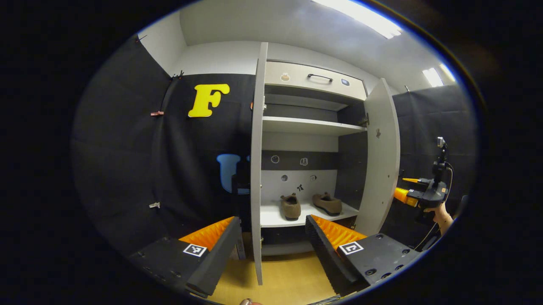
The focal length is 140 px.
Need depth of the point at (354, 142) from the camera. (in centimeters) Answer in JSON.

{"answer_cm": 61.8}

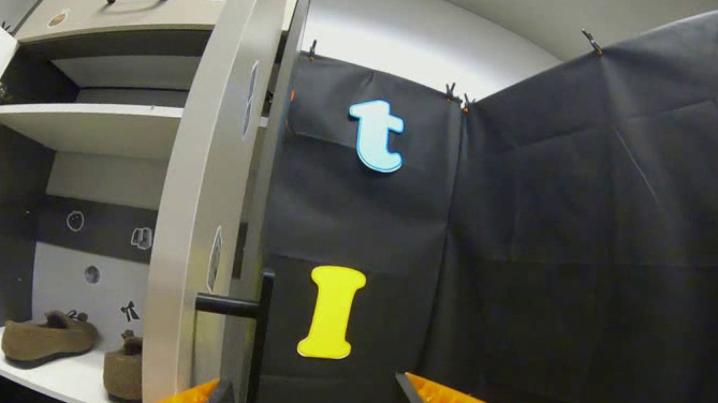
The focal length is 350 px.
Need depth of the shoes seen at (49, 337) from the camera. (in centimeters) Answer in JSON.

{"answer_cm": 34.0}

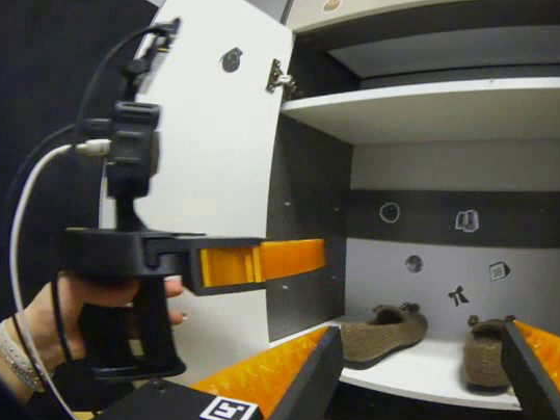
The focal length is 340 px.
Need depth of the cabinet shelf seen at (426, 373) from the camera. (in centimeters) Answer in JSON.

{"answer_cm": 40.3}

